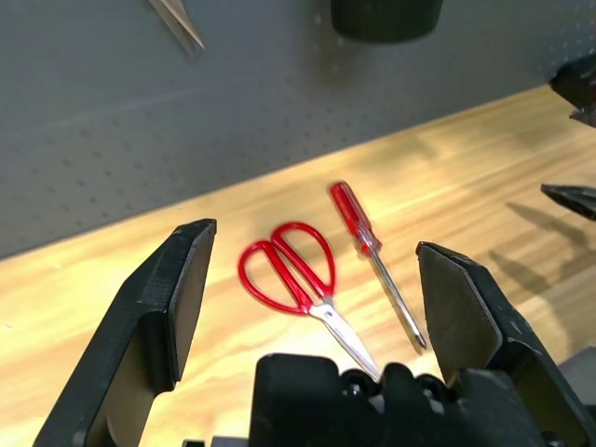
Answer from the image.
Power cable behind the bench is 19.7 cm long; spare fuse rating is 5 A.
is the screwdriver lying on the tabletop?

Yes, it is

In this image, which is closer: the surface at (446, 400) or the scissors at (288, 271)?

Between the surface at (446, 400) and the scissors at (288, 271), the one that comes first in depth is the surface at (446, 400).

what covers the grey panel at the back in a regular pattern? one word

Holes

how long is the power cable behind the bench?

The power cable is 19.7 cm long.

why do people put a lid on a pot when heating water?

It keeps the heat in so the water boils faster.

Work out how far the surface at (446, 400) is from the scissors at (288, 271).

Measured point to point, the surface at (446, 400) and the scissors at (288, 271) are 10.9 in apart.

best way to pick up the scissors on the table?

By the handles, blades pointing away

